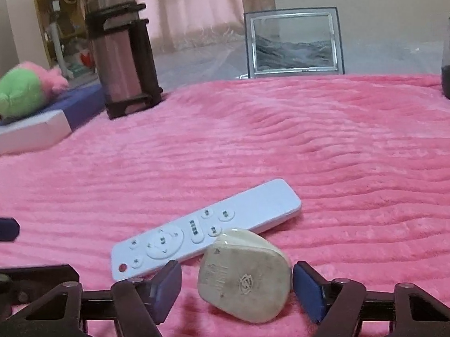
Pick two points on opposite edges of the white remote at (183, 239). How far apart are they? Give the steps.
True size ≈ 14.7 cm
Edges: (111, 269), (296, 194)
Apparent size = √((296 − 111)² + (269 − 194)²) = 200 px
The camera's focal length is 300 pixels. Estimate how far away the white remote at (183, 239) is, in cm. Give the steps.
Depth = focal length × true size ÷ apparent size = 300 × 14.7 ÷ 200 = 22.1 cm
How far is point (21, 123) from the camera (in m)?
0.498
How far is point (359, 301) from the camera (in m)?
0.079
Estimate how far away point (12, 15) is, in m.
1.115
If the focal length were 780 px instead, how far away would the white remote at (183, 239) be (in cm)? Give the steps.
Depth = focal length × true size ÷ apparent size = 780 × 14.7 ÷ 200 = 57.3 cm
